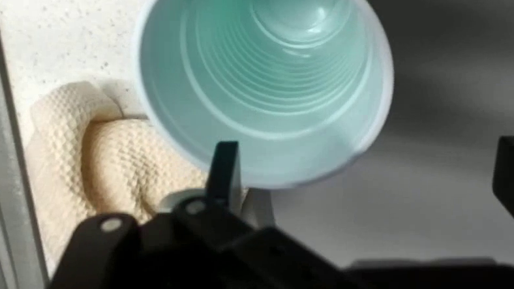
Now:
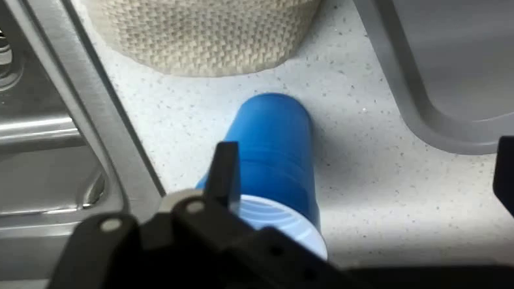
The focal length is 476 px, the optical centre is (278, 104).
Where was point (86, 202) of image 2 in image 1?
out of view
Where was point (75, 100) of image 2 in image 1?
[6, 256]
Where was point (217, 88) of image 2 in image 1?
hidden
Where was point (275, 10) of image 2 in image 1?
hidden
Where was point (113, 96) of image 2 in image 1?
[40, 264]
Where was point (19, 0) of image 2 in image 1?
out of view
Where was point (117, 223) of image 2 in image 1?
on the gripper
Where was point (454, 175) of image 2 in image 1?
out of view
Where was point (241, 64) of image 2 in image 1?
out of view
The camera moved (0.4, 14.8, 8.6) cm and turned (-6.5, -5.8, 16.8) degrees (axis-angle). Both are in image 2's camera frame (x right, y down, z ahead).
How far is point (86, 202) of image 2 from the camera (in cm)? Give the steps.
Same point in image 1: out of view, so can't triangulate
Estimated depth: about 46.2 cm
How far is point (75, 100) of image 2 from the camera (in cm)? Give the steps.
Same point in image 1: (6, 256)
Lens distortion: small
Corrected for the turn = (6, 256) rotated by (6.5, 5.8, -16.8) degrees = (117, 253)
Disparity in y = 253 - 100 = 153 px
Pixels from centre = 253 - 104 = 149 px
Depth = (focal length * move down - pixels from centre * move ahead) / disparity = (476 * 14.8 - 149 * 8.6) / 153 = (7044.8 - 1281.4) / 153 = 5763.4 / 153 = 37.7 cm
